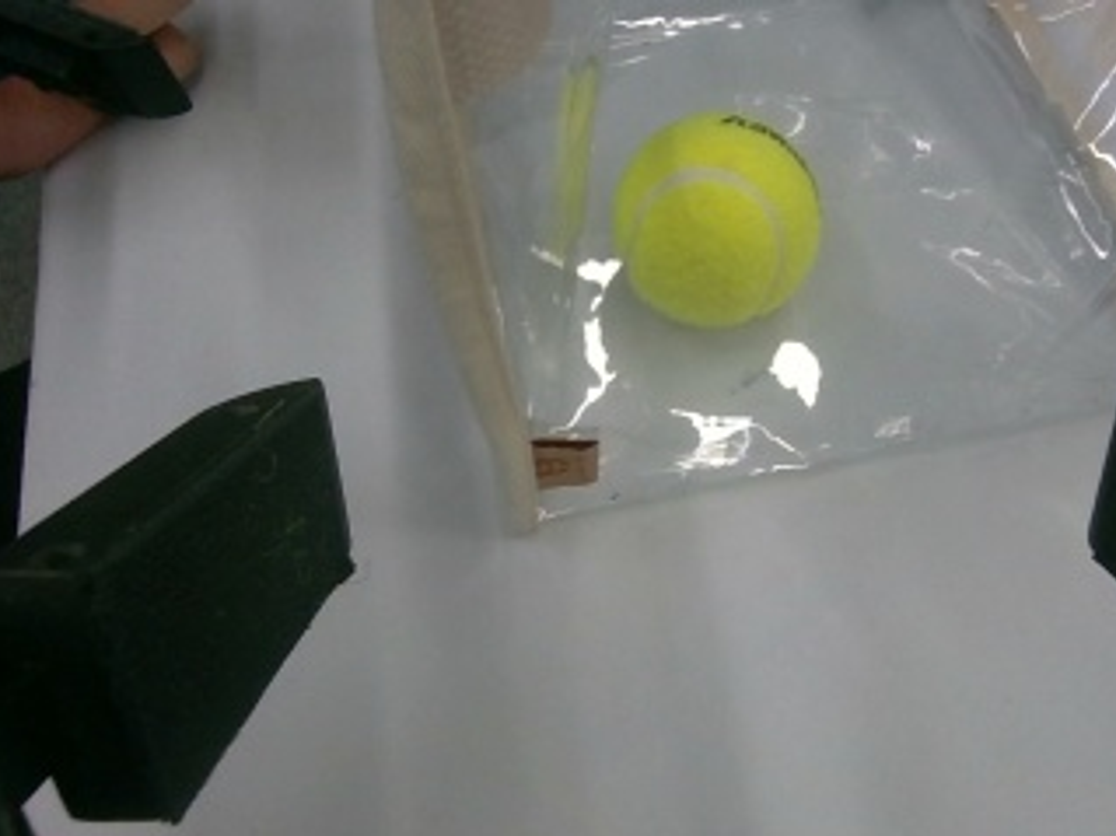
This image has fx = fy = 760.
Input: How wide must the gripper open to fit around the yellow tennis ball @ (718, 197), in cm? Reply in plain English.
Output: The span of the yellow tennis ball @ (718, 197) from edge to edge is 6.2 centimeters.
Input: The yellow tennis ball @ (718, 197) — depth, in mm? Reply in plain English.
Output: Seen from the camera, the yellow tennis ball @ (718, 197) lies at a depth of 216 millimeters.
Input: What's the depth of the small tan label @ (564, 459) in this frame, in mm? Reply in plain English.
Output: Along the camera's viewing axis, the small tan label @ (564, 459) is 202 millimeters out.
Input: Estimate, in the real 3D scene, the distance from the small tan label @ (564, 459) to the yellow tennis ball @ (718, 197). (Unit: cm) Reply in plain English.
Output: Between the small tan label @ (564, 459) and the yellow tennis ball @ (718, 197), the distance is 8.6 centimeters.
